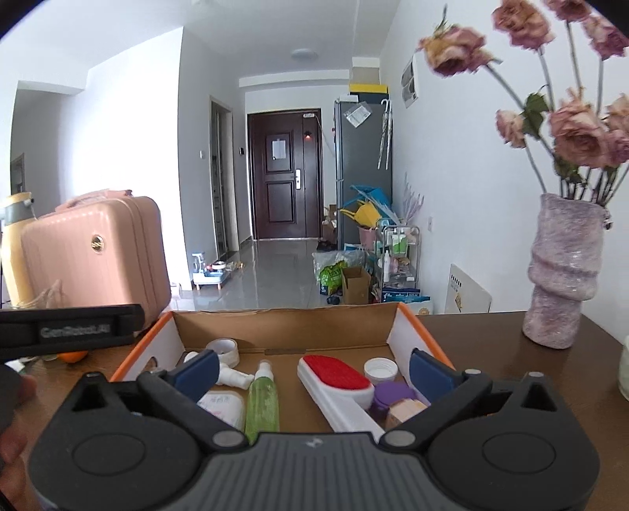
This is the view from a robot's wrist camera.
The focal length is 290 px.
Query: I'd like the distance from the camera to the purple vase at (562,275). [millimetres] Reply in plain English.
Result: The purple vase at (562,275) lies at roughly 318 millimeters from the camera.
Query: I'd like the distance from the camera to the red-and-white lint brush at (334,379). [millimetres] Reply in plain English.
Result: The red-and-white lint brush at (334,379) lies at roughly 261 millimeters from the camera.
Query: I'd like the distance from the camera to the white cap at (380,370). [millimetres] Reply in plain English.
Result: The white cap at (380,370) lies at roughly 335 millimeters from the camera.
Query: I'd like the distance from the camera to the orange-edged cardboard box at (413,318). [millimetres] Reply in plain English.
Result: The orange-edged cardboard box at (413,318) lies at roughly 346 millimeters from the camera.
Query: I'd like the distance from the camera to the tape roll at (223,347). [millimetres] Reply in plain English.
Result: The tape roll at (223,347) lies at roughly 387 millimeters from the camera.
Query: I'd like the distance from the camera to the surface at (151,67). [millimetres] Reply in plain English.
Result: The surface at (151,67) lies at roughly 1927 millimeters from the camera.
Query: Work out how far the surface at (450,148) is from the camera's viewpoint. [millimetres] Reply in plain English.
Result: In this image, the depth of the surface at (450,148) is roughly 1260 millimeters.
